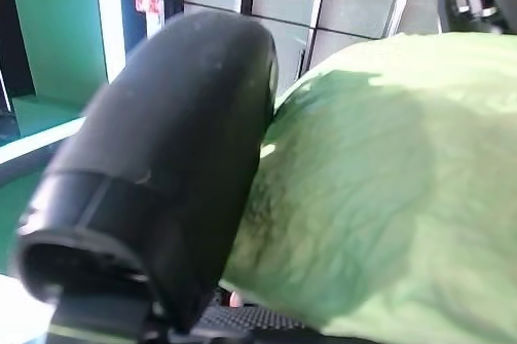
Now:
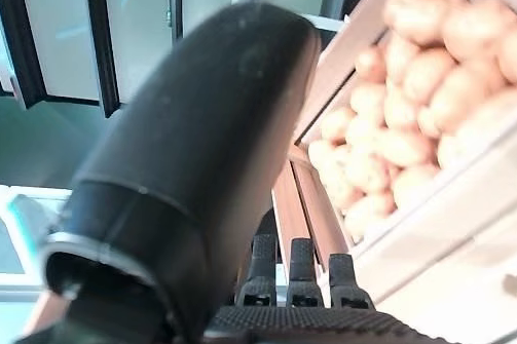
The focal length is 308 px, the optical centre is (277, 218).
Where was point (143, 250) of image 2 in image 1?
on the gripper
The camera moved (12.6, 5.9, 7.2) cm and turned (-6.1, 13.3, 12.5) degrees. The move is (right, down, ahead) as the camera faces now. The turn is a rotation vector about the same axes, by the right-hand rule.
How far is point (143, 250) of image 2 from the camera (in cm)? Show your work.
Match in image 1: it moves with the camera, so can't triangulate
Estimated depth ≈ 4.9 cm
